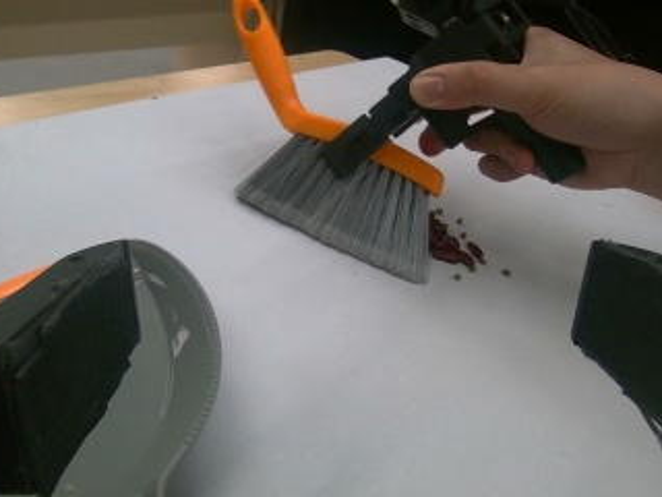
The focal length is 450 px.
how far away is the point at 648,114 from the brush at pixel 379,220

15.1 cm

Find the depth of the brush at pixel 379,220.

29.7 cm

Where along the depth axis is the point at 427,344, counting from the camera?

24.7 cm

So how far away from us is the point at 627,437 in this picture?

22.5 cm

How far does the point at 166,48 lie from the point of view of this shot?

156.0 cm

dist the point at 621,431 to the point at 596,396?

2.0 cm

